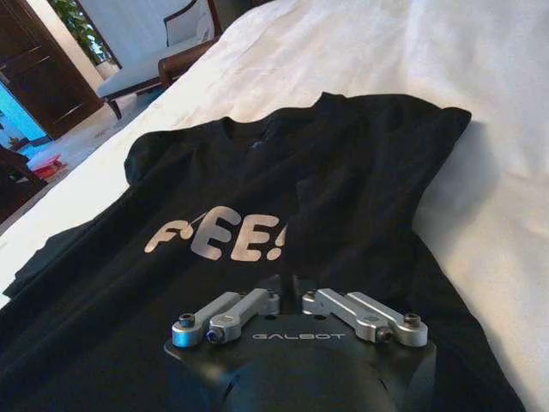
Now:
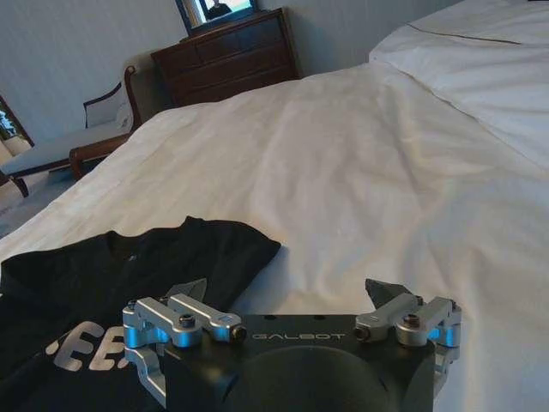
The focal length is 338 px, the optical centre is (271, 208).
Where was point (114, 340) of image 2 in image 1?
[255, 229]
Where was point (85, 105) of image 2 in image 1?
[165, 21]
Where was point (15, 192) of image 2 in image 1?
[110, 115]
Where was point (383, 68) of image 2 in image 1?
out of view
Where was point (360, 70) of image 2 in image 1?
out of view
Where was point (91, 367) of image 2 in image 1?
[233, 257]
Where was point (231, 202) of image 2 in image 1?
[374, 77]
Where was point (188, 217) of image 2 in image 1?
[324, 93]
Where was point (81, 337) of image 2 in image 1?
[218, 223]
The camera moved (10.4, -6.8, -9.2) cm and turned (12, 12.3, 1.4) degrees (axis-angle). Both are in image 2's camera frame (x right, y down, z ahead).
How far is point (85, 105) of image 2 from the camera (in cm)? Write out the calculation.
In image 1: (165, 21)
Lens distortion: small
With the camera's turn undone = (165, 21) rotated by (-12, -12.3, -1.4) degrees = (88, 96)
Parallax in y = 96 - 105 = -9 px, too small to triangulate
Estimated depth ≈ 359.2 cm
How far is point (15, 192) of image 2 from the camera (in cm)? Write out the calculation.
In image 1: (110, 115)
Lens distortion: small
With the camera's turn undone = (110, 115) rotated by (-12, -12.3, -1.4) degrees = (16, 186)
Parallax in y = 186 - 192 = -6 px, too small to triangulate
Estimated depth ≈ 377.8 cm
